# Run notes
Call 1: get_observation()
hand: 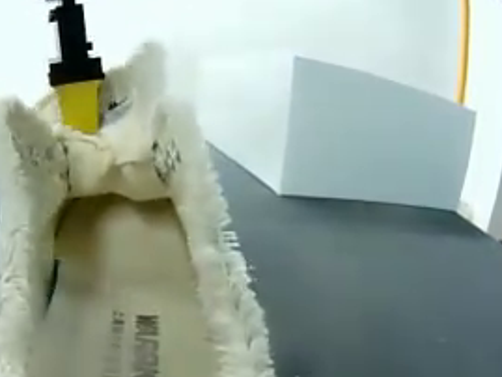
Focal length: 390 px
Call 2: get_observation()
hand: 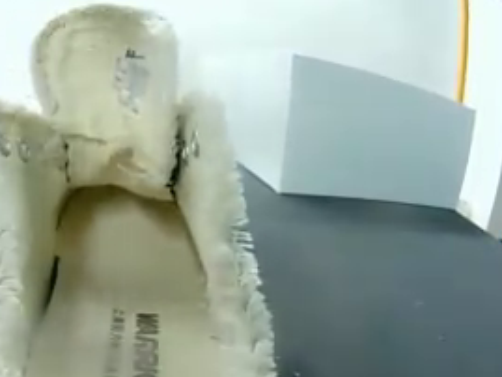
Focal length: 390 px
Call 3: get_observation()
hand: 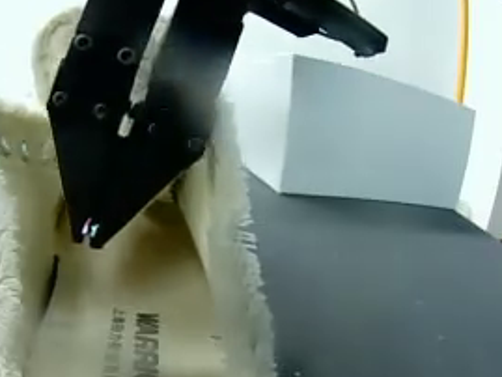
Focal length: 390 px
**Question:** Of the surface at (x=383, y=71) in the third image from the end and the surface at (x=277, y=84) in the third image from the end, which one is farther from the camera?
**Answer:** The surface at (x=383, y=71) in the third image from the end

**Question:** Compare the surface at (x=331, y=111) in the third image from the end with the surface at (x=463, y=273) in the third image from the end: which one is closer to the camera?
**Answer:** The surface at (x=463, y=273) in the third image from the end

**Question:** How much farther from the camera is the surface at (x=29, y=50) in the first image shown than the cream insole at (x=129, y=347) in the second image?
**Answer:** 1171 mm

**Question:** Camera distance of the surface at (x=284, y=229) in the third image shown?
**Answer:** 311 mm

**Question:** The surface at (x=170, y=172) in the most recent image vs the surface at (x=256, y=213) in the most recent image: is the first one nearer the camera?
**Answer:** Yes

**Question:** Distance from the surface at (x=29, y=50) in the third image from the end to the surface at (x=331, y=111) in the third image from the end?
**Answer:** 1327 mm

